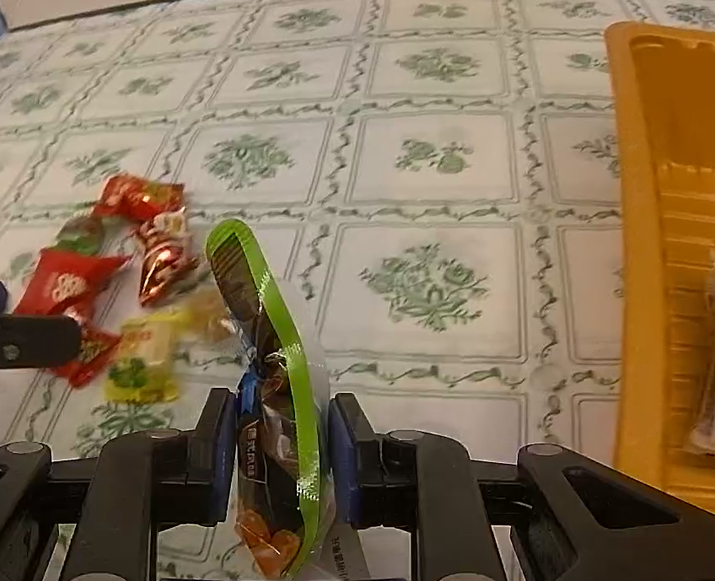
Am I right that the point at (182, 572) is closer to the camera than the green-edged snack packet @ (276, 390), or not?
No

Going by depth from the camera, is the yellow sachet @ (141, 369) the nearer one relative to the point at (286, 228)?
Yes

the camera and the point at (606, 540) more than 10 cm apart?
No

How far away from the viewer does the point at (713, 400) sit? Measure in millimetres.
190 mm

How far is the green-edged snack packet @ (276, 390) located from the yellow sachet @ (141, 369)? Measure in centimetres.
12.8 cm

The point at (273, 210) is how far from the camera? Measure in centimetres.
31.1 cm

